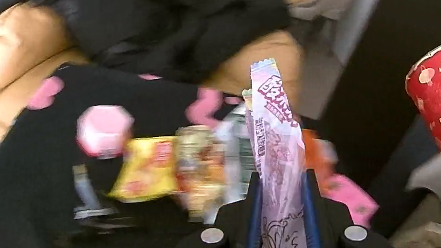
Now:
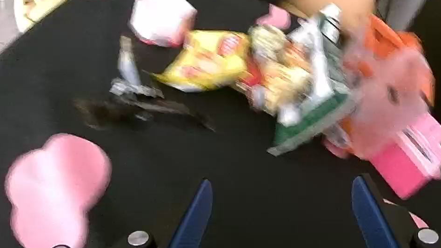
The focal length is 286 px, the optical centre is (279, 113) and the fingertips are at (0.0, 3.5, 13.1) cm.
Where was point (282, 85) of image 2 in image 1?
[202, 198]
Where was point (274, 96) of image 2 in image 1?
[199, 203]
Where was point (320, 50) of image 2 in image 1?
[233, 155]
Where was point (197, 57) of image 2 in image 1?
[137, 171]
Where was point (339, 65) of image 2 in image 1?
[249, 168]
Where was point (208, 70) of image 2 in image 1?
[147, 183]
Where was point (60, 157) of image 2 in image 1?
out of view
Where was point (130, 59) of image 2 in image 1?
[86, 184]
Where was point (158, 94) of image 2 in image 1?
[113, 212]
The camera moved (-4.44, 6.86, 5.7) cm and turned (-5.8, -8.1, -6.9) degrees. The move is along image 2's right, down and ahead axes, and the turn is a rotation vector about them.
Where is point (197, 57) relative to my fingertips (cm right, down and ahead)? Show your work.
Same point in image 1: (137, 171)
Lens distortion: too large to triangulate
Estimated depth ≈ 25.2 cm
Right of the camera ≈ -7.6 cm
Down from the camera ≈ -5.1 cm
From the fingertips = (right, down, depth) − fingertips = (-7.6, -5.1, 25.2) − (0.0, 3.5, 13.1) = (-7.6, -8.6, 12.1) cm
If I closed now, would that point be between the fingertips? no
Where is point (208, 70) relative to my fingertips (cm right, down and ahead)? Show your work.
Same point in image 1: (147, 183)
Lens distortion: too large to triangulate
Estimated depth ≈ 23.7 cm
Right of the camera ≈ -6.1 cm
Down from the camera ≈ -3.7 cm
From the fingertips = (right, down, depth) − fingertips = (-6.1, -3.7, 23.7) − (0.0, 3.5, 13.1) = (-6.1, -7.2, 10.6) cm
If I closed now, would that point be between the fingertips? no
